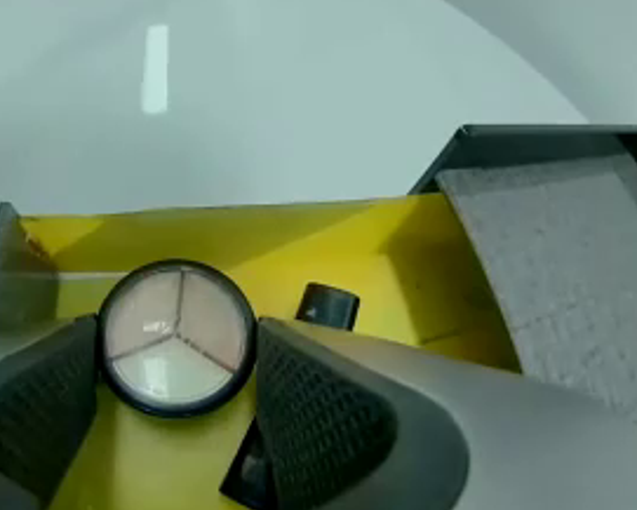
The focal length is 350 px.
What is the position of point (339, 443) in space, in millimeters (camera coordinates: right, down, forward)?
(6, 38, 76)

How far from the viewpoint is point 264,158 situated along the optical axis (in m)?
0.186

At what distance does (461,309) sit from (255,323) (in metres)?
0.099

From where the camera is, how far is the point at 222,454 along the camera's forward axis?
11.8 cm

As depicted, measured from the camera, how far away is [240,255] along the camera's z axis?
136mm

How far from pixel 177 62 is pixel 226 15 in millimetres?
82

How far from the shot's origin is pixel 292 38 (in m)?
0.247

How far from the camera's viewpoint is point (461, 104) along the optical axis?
0.868 ft

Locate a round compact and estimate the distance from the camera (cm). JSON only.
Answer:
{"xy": [175, 341], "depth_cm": 10.2}

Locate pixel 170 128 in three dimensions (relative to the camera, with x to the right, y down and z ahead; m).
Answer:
(-0.080, -0.069, 0.176)

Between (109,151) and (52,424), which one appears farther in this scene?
(109,151)

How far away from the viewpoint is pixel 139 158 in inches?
6.35

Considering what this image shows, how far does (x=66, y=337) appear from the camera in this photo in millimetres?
78

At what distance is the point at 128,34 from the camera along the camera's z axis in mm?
201

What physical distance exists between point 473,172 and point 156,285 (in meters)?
0.112

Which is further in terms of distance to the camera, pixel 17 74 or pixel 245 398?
pixel 17 74

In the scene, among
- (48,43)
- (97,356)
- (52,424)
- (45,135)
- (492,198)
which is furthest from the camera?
(48,43)

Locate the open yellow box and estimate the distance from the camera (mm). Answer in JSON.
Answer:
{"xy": [428, 262], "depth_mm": 173}

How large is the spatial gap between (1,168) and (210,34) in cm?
18.2
